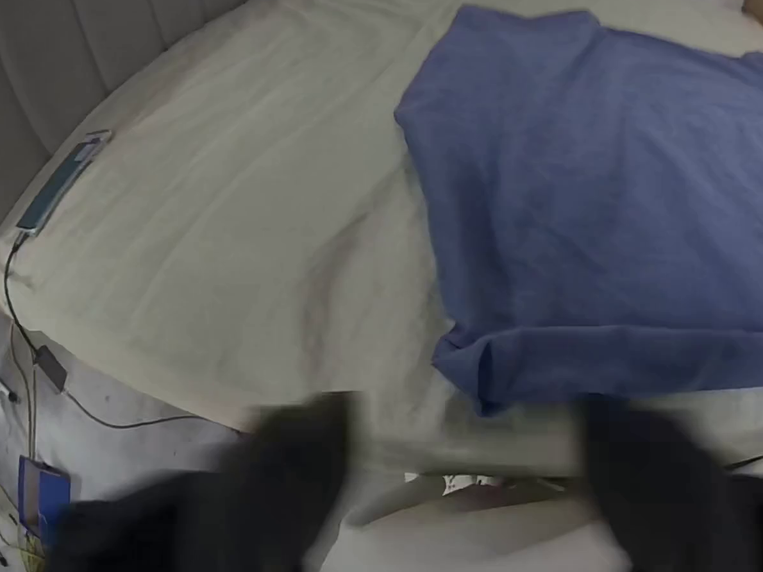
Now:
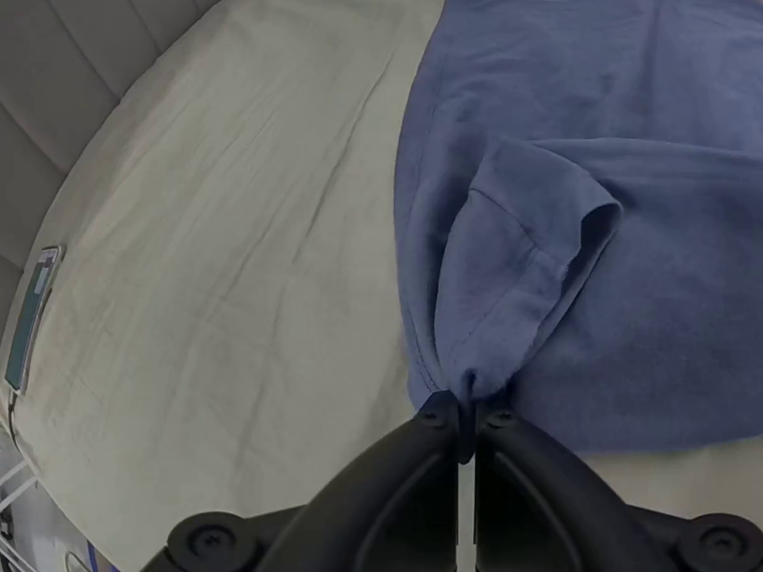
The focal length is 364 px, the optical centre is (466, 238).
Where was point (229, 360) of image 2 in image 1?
[281, 170]
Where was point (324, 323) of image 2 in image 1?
[353, 153]
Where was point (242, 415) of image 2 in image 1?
[284, 194]
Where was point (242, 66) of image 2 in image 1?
[297, 37]
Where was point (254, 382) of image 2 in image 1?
[299, 178]
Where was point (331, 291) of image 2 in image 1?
[360, 140]
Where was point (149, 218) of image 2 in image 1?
[216, 110]
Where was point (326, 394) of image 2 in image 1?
[349, 181]
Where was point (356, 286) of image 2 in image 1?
[377, 139]
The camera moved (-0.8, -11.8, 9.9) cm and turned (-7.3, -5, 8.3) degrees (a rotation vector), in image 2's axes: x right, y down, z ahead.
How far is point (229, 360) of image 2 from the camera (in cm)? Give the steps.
In image 1: (281, 170)
Lens distortion: too large to triangulate
Estimated depth ≈ 14.2 cm
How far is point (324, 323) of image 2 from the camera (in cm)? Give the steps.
In image 1: (353, 153)
Lens distortion: too large to triangulate
Estimated depth ≈ 14.6 cm
